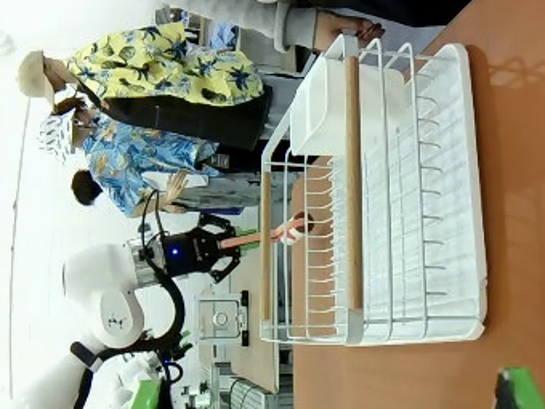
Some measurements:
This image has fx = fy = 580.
Let me know the depth of the rack at pixel x=385, y=199.
A: 1.44 m
B: 0.80 m
B: 0.80 m

Looking at this photo, what's the depth of the point at x=143, y=166?
A: 2.36 m
B: 0.87 m
C: 1.43 m
D: 3.88 m
A: 2.36 m

What is the direct line distance between the point at x=12, y=196 and the point at x=143, y=166?
A: 4.98 m
B: 2.54 m
B: 2.54 m

If I'm looking through this camera, how far away is the point at x=431, y=185?
A: 1.33 m
B: 0.66 m
B: 0.66 m

Compute the depth of the point at x=130, y=275 in camera coordinates.
A: 0.99 m
B: 0.52 m
A: 0.99 m

depth from camera for the point at x=127, y=95
A: 7.32 m
B: 0.98 m
C: 3.75 m
D: 1.92 m
D: 1.92 m

